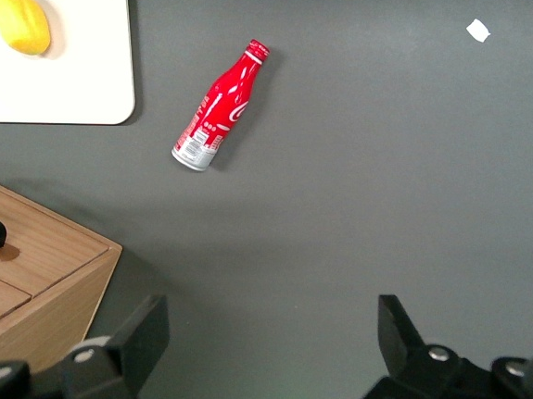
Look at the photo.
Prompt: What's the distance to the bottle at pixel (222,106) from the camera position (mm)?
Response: about 456 mm

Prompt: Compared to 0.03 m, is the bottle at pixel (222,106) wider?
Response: yes

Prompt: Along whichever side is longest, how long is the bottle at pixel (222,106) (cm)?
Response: about 18.5 cm

